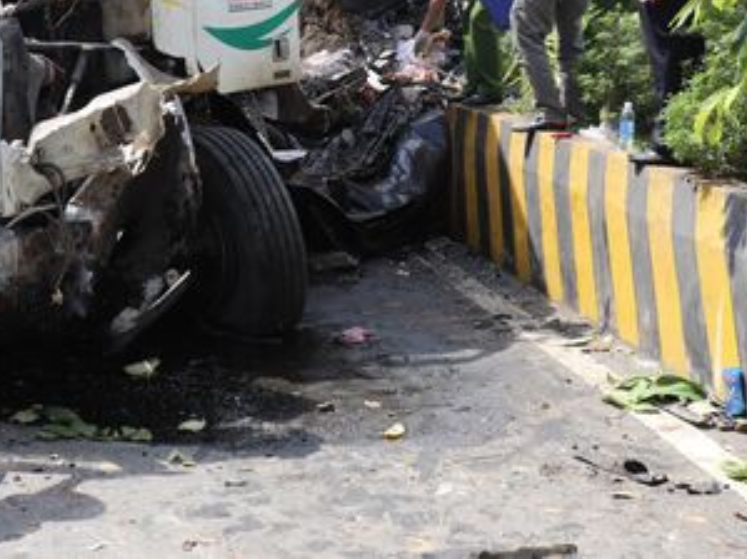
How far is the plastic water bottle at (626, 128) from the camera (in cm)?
644.1
